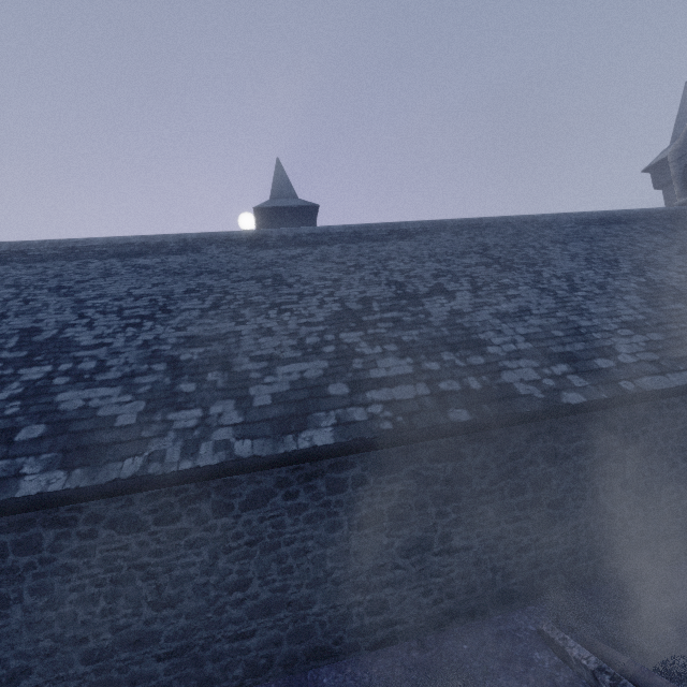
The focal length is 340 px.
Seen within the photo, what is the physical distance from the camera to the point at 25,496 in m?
4.13

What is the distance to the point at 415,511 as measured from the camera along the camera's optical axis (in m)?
5.10

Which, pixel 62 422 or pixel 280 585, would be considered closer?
pixel 280 585

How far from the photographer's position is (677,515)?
586cm

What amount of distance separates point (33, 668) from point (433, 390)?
628 centimetres

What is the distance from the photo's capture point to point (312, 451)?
474cm

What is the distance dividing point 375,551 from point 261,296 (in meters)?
5.91

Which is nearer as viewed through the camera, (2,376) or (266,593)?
(266,593)

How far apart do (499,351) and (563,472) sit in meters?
2.28

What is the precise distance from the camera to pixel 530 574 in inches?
209

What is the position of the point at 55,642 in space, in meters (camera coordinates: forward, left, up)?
(4.17, 3.50, -3.63)

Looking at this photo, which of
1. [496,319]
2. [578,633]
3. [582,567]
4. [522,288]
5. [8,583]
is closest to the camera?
[8,583]

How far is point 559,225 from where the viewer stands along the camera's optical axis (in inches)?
511

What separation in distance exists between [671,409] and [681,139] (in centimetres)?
1753

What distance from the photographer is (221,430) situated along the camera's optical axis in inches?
197

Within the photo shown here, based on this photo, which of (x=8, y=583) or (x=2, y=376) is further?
(x=2, y=376)

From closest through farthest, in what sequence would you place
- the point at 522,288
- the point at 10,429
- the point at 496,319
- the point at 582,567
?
the point at 10,429
the point at 582,567
the point at 496,319
the point at 522,288

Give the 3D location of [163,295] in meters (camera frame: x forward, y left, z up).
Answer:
(8.35, 4.37, 1.16)

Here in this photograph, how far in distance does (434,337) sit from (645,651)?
196 inches

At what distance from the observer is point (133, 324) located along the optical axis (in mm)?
7254

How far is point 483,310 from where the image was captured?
7.79m

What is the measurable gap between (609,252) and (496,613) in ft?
35.0

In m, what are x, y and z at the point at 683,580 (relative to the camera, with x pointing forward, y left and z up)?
(5.36, -5.30, -3.70)
